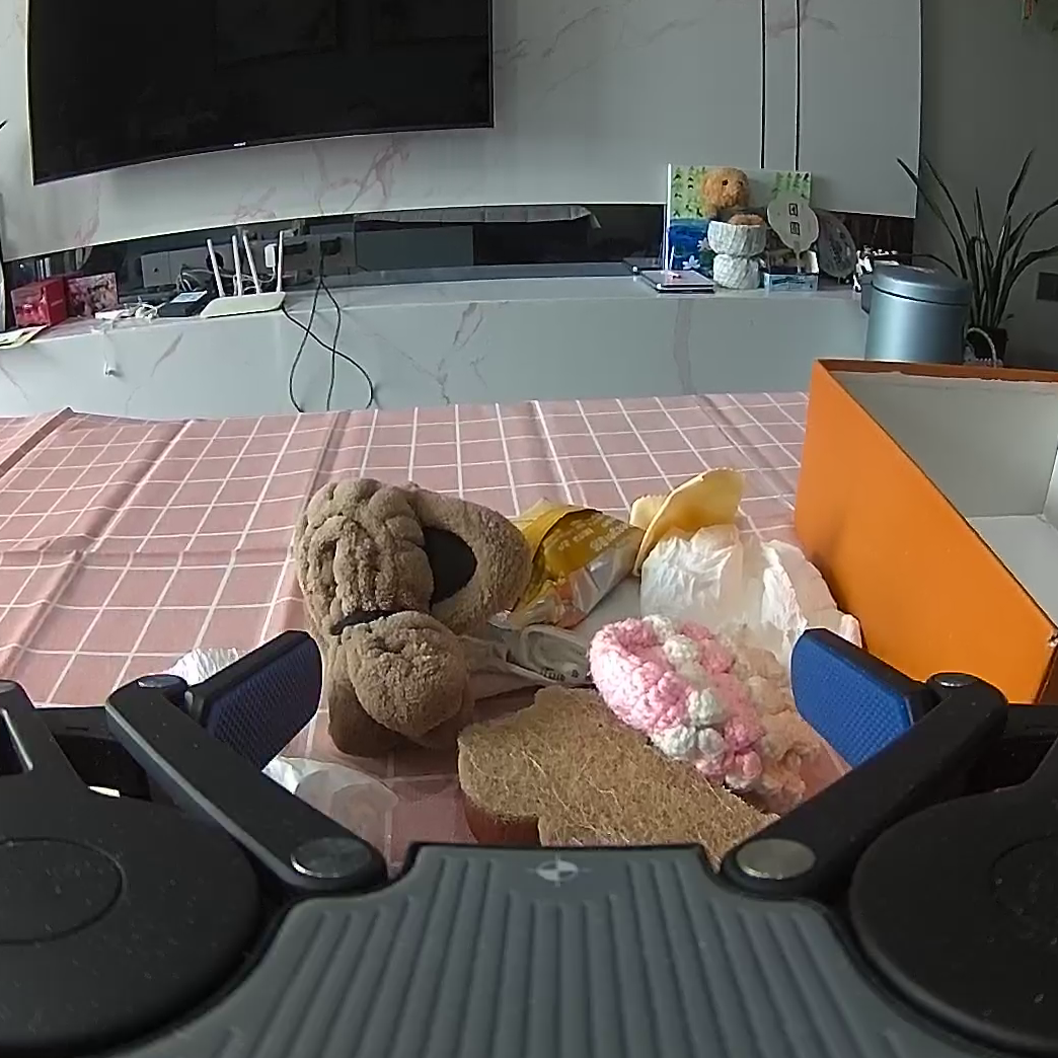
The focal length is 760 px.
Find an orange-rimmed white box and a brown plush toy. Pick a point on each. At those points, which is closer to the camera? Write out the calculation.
Orange-rimmed white box: at (1028, 542), depth: about 44.9 cm
Brown plush toy: at (408, 570), depth: about 30.7 cm
Comparison: 30.7 < 44.9
Closer to the camera: brown plush toy
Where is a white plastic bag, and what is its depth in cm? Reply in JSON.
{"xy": [757, 593], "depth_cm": 37.7}
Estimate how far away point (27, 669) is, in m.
0.334
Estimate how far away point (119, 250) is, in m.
1.696
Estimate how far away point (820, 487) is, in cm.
43.1
